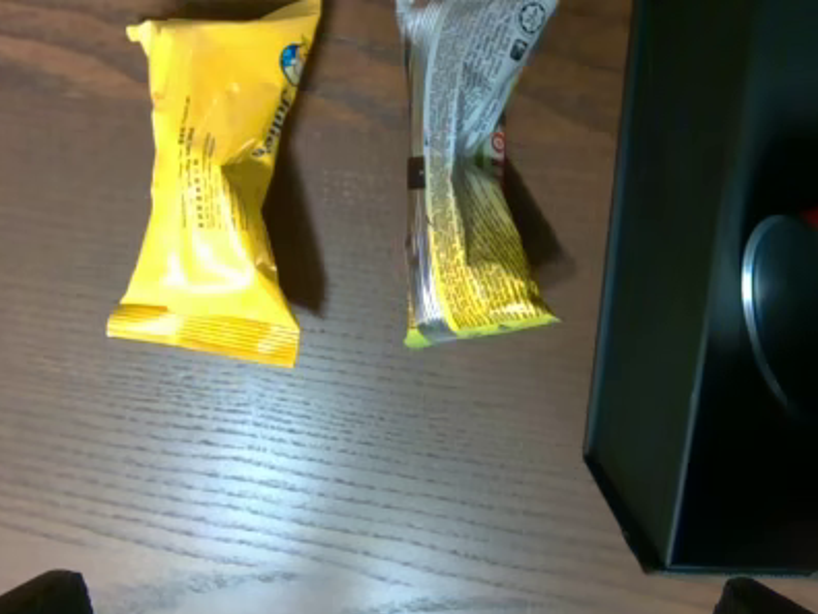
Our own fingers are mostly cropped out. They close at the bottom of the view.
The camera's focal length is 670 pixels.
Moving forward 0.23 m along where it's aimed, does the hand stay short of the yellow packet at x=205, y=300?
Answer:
no
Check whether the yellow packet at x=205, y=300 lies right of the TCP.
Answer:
no
